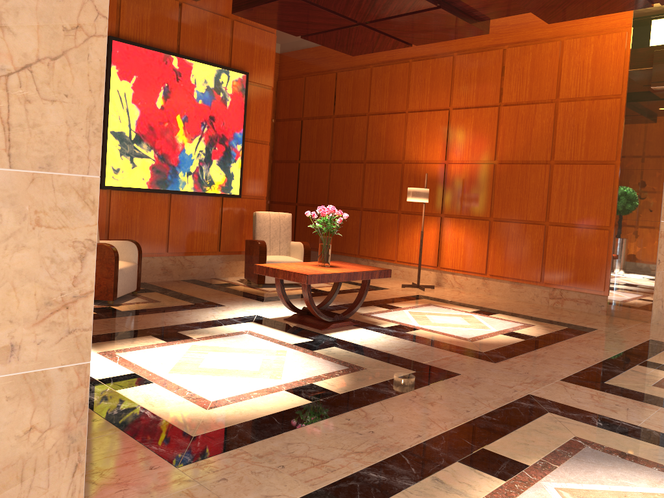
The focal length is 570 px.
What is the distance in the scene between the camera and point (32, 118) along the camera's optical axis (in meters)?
1.67

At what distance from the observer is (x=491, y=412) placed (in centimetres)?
335

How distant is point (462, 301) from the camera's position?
7.35m

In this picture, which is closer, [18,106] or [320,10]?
[18,106]

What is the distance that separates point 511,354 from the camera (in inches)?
188

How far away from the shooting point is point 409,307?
262 inches

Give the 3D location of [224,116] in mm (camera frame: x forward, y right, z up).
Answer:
(7716, -1450, 1472)

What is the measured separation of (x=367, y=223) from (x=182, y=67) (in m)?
3.97

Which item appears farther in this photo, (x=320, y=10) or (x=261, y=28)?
(x=261, y=28)

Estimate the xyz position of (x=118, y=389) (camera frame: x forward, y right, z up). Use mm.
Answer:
(3317, -1233, -943)

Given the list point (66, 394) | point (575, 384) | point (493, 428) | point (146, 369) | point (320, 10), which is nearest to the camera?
point (66, 394)

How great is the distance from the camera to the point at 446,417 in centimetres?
322

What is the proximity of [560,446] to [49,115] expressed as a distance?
2.76 m

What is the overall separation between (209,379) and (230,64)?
530cm

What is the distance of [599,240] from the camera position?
7080mm

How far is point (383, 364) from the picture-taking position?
421cm

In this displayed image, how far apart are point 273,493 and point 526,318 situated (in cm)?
485

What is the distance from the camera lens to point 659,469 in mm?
2737

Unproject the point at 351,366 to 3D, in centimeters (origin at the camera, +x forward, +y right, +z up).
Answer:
(412, 14, -100)

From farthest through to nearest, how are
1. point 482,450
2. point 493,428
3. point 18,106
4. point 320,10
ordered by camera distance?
point 320,10 > point 493,428 > point 482,450 > point 18,106

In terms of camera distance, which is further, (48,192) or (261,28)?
(261,28)

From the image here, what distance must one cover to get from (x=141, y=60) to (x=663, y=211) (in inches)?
251

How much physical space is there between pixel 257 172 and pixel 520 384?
5275mm
